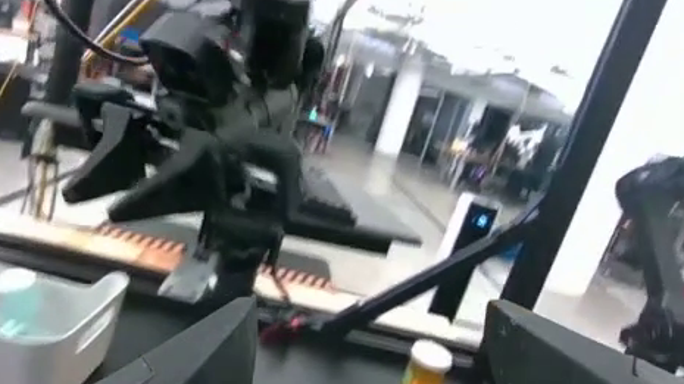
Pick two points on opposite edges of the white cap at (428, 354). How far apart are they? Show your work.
Real size ≈ 4.5 cm
Opposite edges: (412, 346), (450, 365)
Size in pixels = √((450 − 412)² + (365 − 346)²) = 42 px
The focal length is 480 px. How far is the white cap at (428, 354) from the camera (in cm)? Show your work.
Distance = focal length × real size / size in pixels = 480 × 4.5 / 42 = 51.4 cm
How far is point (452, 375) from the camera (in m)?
0.616
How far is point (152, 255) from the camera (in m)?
0.701
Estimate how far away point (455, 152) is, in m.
4.743
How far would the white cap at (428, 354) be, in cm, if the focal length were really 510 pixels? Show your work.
Distance = focal length × real size / size in pixels = 510 × 4.5 / 42 = 54.6 cm
